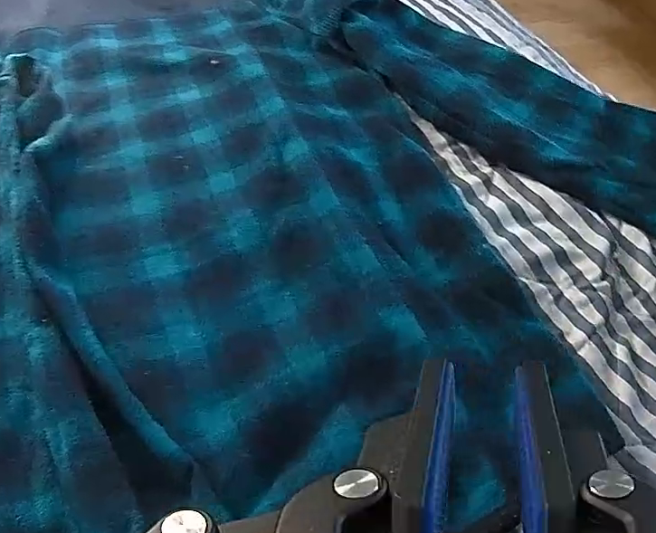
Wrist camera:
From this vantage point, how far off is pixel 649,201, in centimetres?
37.1 cm.
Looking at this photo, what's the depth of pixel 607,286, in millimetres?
341 mm.
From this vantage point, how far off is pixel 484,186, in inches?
15.4 in.
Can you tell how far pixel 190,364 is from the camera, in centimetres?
28.3 cm.
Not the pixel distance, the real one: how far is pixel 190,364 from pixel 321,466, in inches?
3.3 in.
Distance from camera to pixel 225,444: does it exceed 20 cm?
Yes.
